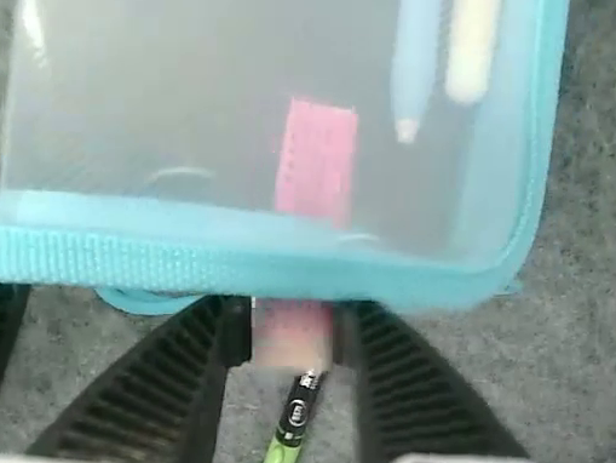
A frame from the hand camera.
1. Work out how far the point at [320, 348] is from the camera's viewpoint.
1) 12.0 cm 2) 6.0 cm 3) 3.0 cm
1
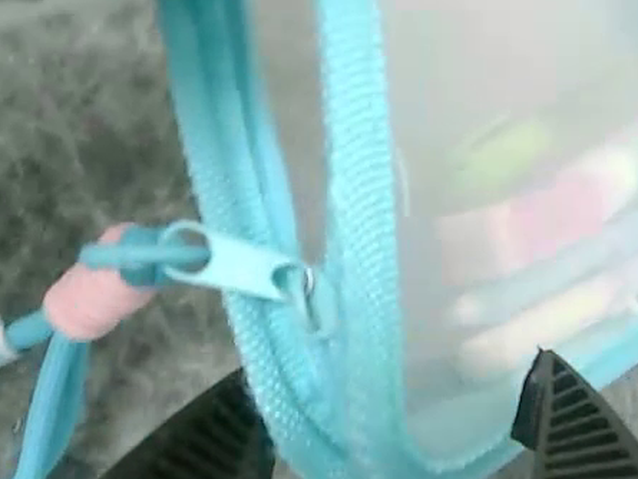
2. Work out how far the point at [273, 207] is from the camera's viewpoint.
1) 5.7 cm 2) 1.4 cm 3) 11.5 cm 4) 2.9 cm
3
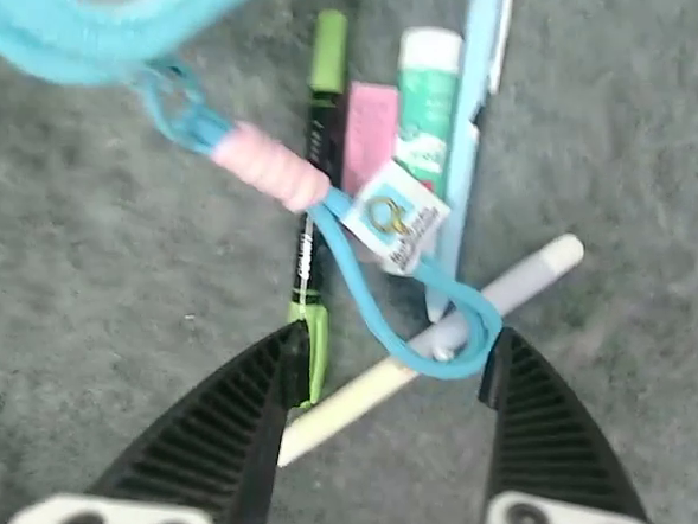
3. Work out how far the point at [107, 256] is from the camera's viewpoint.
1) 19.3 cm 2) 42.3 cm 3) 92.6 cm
1
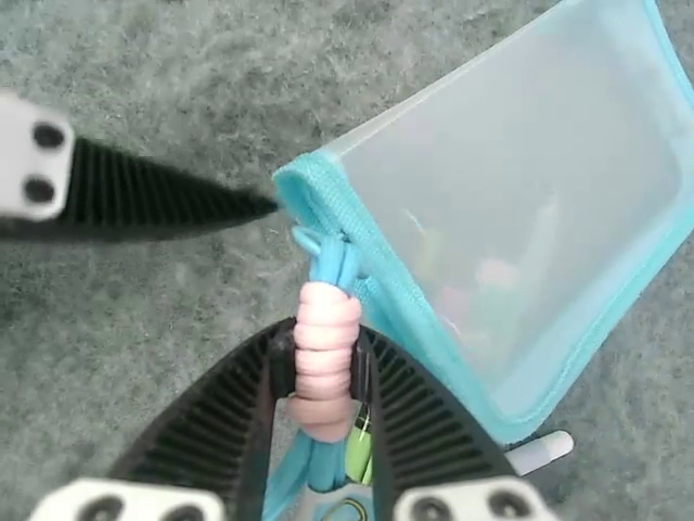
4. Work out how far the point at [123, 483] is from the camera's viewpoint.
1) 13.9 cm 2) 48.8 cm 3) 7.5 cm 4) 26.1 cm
3
